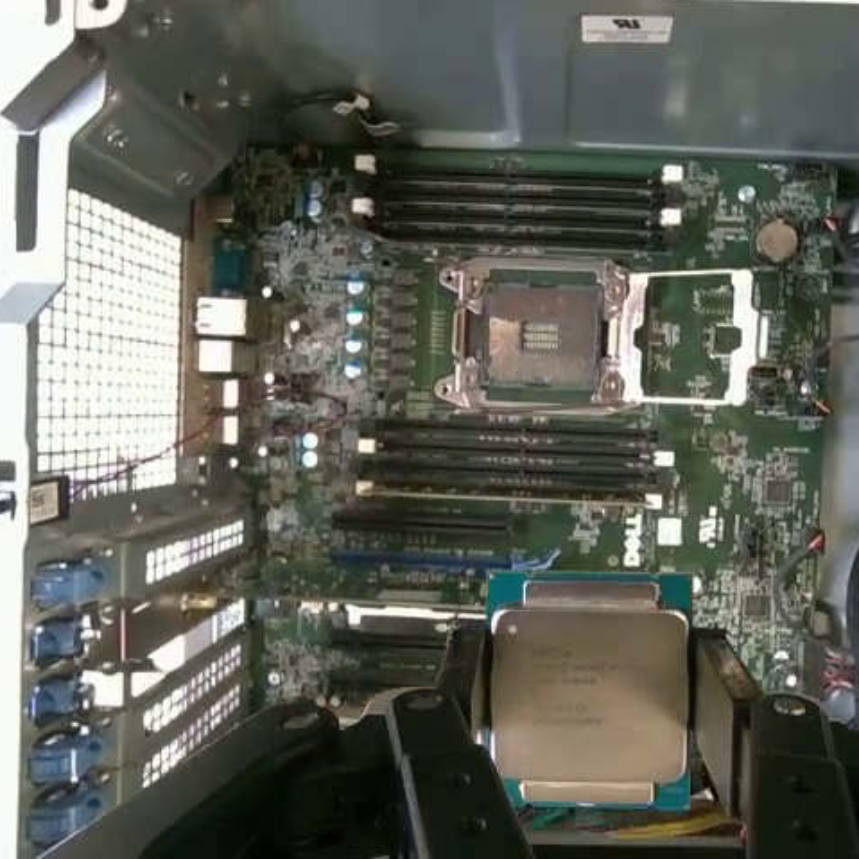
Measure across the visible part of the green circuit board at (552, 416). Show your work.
Actual size: about 28.9 cm
Edges: (247, 405), (822, 426)
Apparent size = sqrt((822 - 247)^2 + (426 - 405)^2) = 575 px
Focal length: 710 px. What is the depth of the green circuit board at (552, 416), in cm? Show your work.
Depth = focal length * actual size / apparent size = 710 * 28.9 / 575 = 35.7 cm
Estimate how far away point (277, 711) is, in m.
0.105
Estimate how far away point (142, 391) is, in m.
0.293
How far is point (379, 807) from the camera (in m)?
0.103
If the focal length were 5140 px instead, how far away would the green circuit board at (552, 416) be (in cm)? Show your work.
Depth = focal length * actual size / apparent size = 5140 * 28.9 / 575 = 258.3 cm
